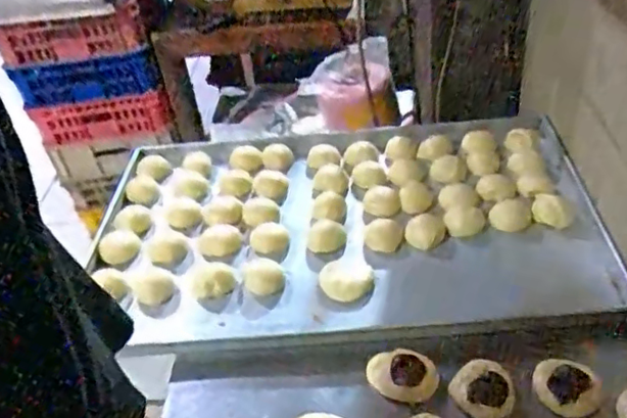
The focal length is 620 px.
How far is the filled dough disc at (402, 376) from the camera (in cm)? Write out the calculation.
Edges: (365, 376), (439, 376)
Actual span: about 8.3 cm
Span in pixels = 439 - 365 = 74 px
Depth = focal length * actual span / span in pixels = 620 * 8.3 / 74 = 69.5 cm
